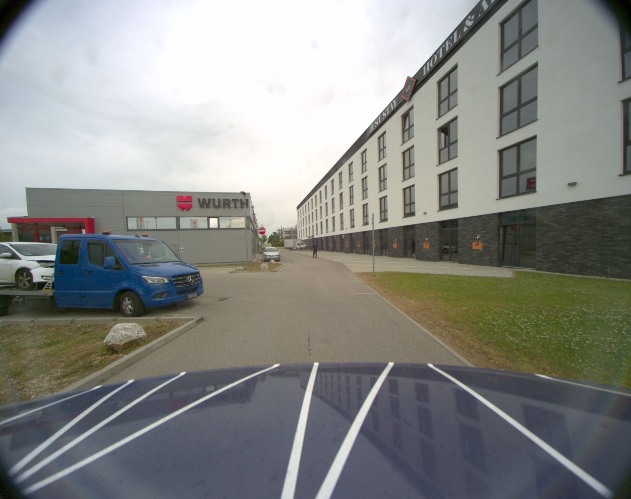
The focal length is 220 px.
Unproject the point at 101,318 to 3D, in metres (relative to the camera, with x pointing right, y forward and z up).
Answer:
(-6.10, 6.27, -1.89)

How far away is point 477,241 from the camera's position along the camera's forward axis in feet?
42.4

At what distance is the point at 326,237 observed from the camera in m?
43.5

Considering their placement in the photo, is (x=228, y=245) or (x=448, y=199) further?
(x=228, y=245)

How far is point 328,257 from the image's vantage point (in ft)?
88.2

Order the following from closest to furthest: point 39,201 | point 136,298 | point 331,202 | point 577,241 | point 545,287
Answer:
point 136,298
point 545,287
point 577,241
point 39,201
point 331,202

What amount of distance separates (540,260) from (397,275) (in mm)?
6106

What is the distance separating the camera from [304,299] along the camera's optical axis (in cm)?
751

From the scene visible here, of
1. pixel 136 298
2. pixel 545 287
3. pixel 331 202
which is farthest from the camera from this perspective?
pixel 331 202

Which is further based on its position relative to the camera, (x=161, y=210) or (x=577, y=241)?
(x=161, y=210)

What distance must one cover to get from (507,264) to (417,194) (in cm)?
814

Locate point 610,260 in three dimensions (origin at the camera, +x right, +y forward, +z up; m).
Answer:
(10.48, 7.91, -0.31)

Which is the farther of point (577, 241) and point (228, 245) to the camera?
point (228, 245)

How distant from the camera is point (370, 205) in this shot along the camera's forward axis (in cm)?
2546

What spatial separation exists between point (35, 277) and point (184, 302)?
13.4ft

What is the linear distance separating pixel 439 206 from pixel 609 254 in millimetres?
8545

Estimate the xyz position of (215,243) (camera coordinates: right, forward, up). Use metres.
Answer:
(-9.27, 20.35, 0.77)

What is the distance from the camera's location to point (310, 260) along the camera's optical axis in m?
22.9

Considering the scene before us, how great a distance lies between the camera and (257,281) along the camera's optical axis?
1123 cm

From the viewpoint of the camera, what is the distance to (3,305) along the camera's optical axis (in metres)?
6.26

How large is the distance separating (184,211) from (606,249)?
25.2 metres

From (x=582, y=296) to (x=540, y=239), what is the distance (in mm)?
5029

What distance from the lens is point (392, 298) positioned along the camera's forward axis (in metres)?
6.92
